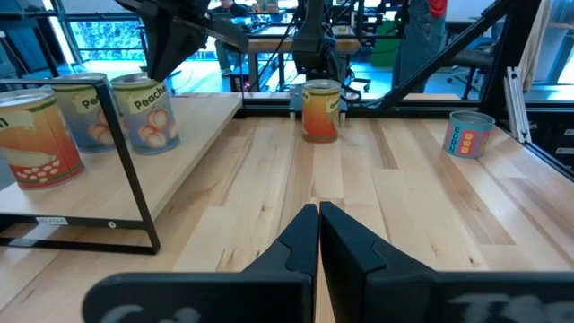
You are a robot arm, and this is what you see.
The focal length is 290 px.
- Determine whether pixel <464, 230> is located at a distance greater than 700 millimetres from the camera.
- nope
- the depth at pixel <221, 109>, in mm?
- 564 millimetres
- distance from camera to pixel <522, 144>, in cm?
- 50.7 centimetres
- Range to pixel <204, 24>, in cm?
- 35.3 centimetres
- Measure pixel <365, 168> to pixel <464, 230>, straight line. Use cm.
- 16.2 centimetres
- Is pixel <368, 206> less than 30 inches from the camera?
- yep
